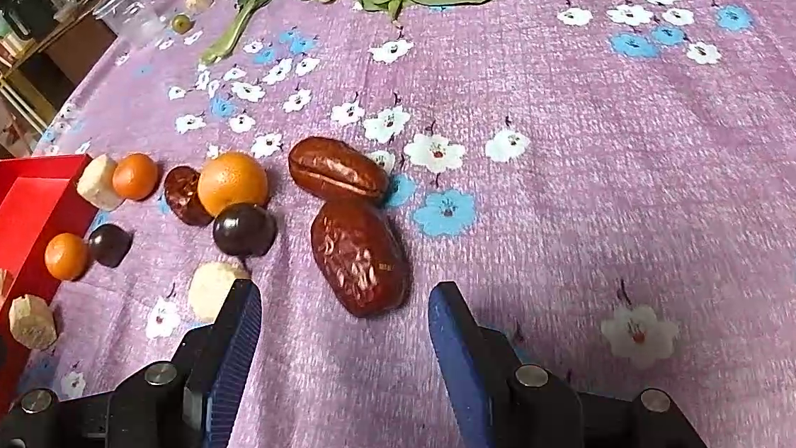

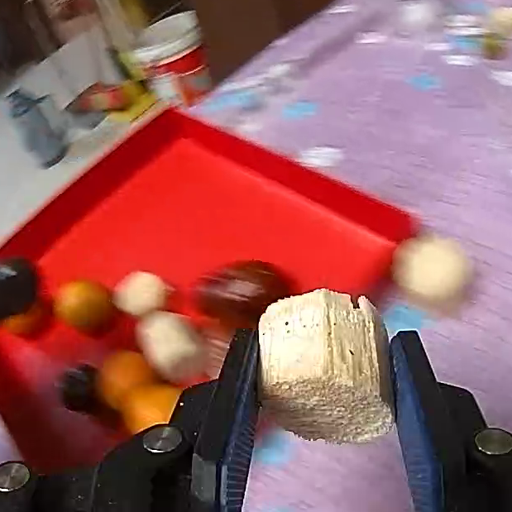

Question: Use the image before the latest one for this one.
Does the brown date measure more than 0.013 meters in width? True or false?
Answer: True.

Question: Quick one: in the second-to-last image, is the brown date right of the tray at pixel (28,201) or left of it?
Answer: right

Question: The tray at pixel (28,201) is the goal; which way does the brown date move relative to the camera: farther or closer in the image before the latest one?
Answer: farther

